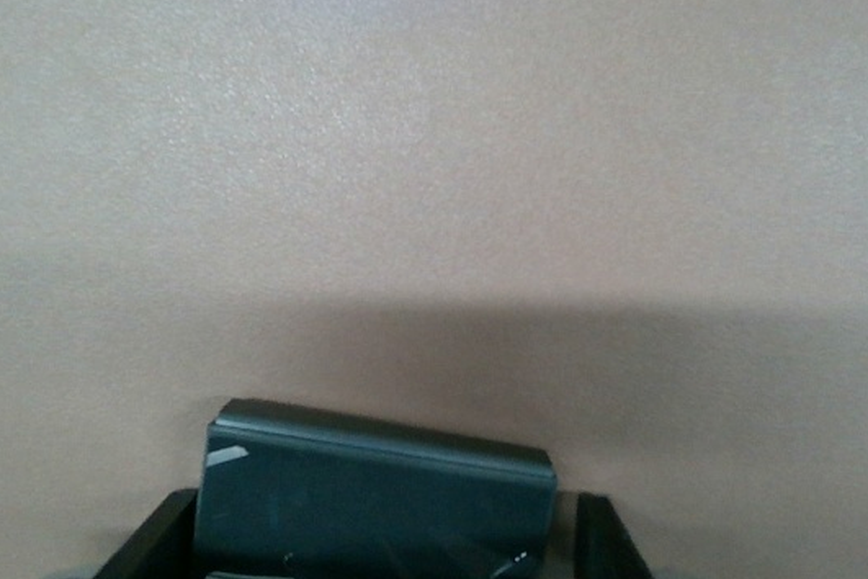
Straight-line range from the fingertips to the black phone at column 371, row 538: 3.6 cm.
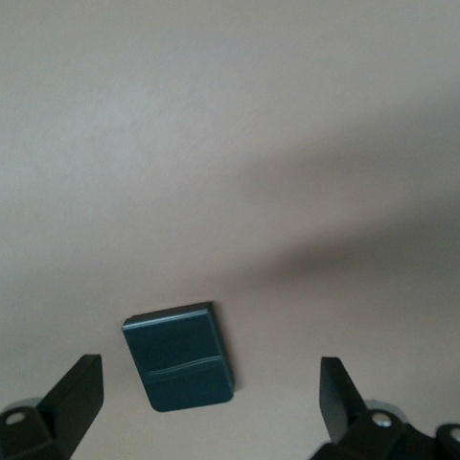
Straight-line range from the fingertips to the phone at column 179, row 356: 13.7 cm.
